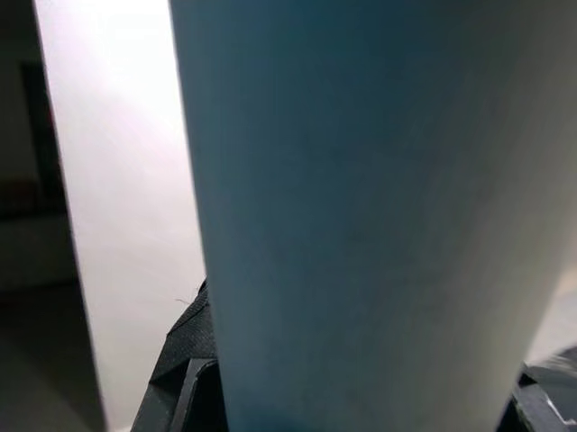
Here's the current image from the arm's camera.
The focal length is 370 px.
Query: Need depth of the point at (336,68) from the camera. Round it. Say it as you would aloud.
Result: four centimetres
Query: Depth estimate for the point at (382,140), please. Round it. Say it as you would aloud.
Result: four centimetres
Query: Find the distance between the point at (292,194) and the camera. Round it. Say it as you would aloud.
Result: five centimetres
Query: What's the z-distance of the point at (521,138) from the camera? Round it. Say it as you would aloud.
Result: four centimetres
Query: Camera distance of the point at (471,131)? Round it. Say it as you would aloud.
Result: four centimetres
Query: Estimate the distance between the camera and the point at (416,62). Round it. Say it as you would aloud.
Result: four centimetres
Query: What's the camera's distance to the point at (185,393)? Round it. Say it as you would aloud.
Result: six centimetres
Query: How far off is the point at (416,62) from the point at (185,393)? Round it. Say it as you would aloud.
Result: six centimetres
